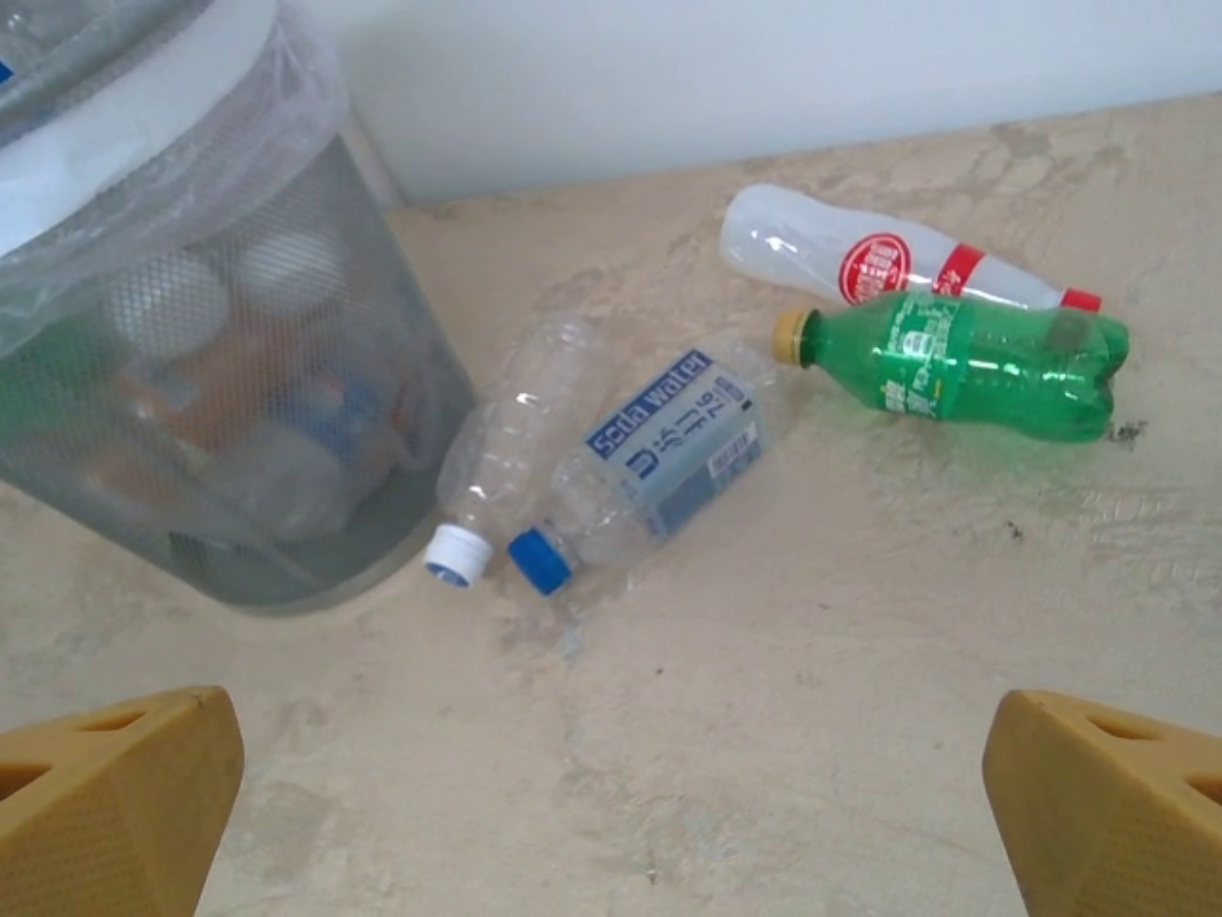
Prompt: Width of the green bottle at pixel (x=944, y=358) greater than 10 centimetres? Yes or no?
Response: no

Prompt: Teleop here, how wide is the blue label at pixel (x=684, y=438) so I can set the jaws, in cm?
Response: Just about 8.2 centimetres.

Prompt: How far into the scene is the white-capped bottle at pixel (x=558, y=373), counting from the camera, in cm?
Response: Around 41.7 centimetres.

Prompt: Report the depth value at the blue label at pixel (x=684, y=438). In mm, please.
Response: About 361 millimetres.

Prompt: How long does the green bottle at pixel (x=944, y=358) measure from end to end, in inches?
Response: About 6.1 inches, I think.

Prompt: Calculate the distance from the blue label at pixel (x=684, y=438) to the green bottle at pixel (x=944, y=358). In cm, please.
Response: Just about 12.5 centimetres.

